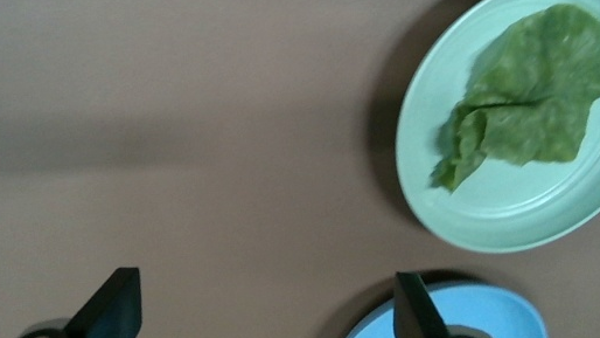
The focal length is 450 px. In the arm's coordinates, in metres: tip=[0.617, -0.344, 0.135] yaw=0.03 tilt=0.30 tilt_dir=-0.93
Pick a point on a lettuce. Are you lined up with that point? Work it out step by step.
Lettuce: pixel (532, 97)
Going straight down, the gripper lands at: (242, 149)
Gap right in the picture: about 0.197 m
Gap up in the picture: about 0.027 m
Picture right, in the arm's axes = (cos(yaw), sin(yaw)) = (cos(0.03), sin(0.03)) = (1.000, 0.030)
Picture up, in the arm's axes = (-sin(yaw), cos(yaw)) = (-0.030, 1.000)
Move = gap right * picture right + gap up * picture up = 0.197 * (1.000, 0.030) + 0.027 * (-0.030, 1.000) = (0.196, 0.033) m
Goal = tip + move = (0.617, -0.344) + (0.196, 0.033) = (0.813, -0.311) m
Length of the move = sqrt(0.196^2 + 0.033^2) = 0.199 m
Lined up (within 0.02 m)? 0.199 >= 0.02, so no
